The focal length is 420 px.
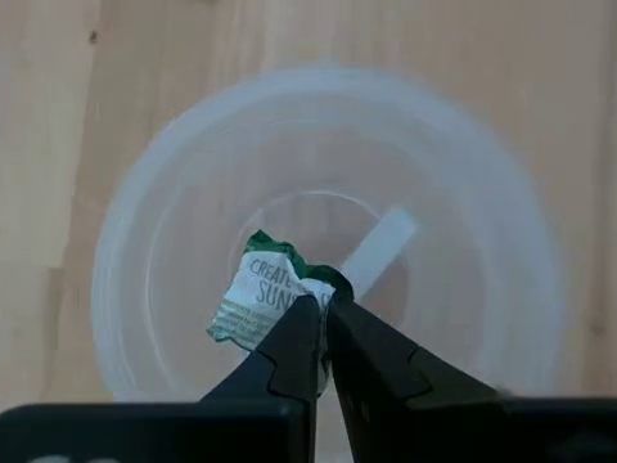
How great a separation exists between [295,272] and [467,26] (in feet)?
0.371

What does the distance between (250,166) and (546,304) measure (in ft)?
0.372

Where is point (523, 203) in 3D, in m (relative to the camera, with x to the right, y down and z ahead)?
(0.074, -0.010, 0.149)

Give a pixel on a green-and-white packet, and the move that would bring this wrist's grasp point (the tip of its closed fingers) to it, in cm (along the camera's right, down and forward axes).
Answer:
(261,295), offset (-1.5, -0.3, 0.2)

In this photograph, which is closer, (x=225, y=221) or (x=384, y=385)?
(x=384, y=385)

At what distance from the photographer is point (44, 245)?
6.00 inches

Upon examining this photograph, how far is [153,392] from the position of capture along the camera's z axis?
147 millimetres

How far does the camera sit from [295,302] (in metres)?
0.101

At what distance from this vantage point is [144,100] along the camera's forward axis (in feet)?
0.512

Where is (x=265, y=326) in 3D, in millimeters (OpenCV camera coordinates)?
(-12, 25, 109)

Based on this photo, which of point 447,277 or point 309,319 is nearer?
point 309,319

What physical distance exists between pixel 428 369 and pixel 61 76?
170mm

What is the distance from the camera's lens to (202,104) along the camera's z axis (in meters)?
0.155

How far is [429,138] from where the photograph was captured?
15.2cm

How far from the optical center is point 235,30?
157 millimetres

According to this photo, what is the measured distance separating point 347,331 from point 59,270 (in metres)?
0.122

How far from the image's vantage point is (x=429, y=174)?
15.1cm

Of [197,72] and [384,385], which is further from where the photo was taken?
[197,72]
